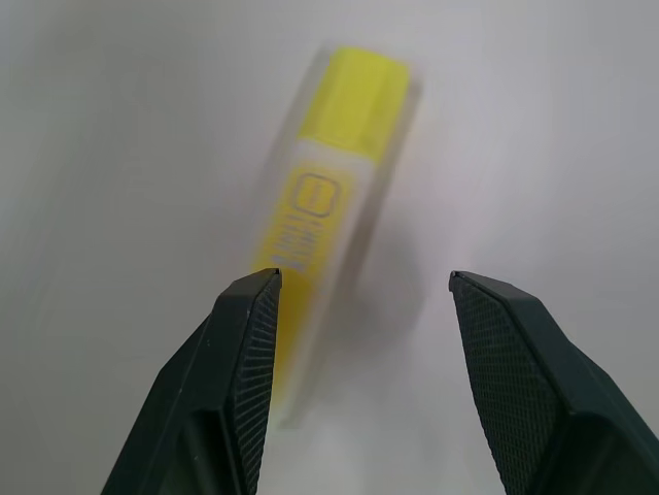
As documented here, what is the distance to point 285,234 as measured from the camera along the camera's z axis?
111 mm

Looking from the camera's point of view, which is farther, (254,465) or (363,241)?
(363,241)

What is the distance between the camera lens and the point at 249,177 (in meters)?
0.12

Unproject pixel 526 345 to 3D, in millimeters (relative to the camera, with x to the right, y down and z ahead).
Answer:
(32, 16, 65)

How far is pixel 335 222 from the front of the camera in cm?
11.3

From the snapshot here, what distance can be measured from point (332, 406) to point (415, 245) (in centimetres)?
5.0

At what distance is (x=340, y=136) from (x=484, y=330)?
0.07m

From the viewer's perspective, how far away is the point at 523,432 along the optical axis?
0.07m

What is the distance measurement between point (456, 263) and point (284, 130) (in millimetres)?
66

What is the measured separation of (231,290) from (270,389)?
22 millimetres

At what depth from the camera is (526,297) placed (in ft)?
0.25

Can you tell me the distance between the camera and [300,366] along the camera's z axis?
4.09 inches

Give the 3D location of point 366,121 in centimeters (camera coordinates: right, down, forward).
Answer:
(1.2, -3.8, 12.1)

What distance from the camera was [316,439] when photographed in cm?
10.1

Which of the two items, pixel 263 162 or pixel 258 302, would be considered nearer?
pixel 258 302

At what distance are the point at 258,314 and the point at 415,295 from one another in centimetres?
5.2

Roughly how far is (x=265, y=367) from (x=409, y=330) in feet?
0.15

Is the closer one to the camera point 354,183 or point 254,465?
point 254,465

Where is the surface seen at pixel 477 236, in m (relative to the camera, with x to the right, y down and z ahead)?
(0.044, -0.003, 0.118)

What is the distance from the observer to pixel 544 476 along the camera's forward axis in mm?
62

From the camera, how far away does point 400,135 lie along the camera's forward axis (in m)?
0.13
